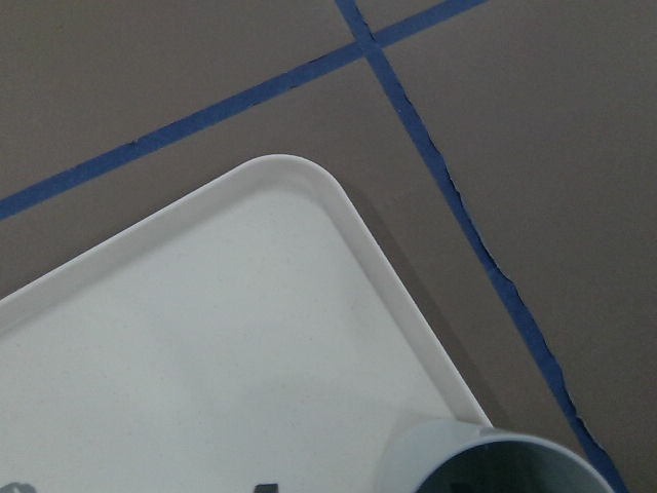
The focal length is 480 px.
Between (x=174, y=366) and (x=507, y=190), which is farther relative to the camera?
(x=507, y=190)

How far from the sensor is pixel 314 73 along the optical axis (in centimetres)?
25.1

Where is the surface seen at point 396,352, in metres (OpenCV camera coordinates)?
(0.032, 0.050, 0.228)

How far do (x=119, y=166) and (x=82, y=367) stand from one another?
9.8 cm

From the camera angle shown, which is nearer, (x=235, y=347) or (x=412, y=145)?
(x=235, y=347)

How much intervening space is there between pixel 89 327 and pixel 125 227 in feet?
0.16

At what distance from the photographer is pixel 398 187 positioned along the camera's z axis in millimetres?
243

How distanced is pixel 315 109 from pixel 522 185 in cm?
11.4

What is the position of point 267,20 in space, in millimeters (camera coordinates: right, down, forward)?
(-33, -123, 255)

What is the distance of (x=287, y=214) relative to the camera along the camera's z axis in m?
0.24

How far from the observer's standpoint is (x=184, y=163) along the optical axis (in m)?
0.24

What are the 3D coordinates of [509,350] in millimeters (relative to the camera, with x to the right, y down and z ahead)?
(88, 49, 232)

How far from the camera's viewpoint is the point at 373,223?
9.43 inches

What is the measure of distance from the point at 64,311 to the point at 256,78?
149 mm

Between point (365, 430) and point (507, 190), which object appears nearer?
point (365, 430)

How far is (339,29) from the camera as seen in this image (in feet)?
0.84

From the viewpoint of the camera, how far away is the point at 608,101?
256mm

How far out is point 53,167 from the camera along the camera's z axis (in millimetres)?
237

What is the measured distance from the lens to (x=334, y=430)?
222 millimetres

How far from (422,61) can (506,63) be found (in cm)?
4.6

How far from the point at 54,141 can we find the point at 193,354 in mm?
129
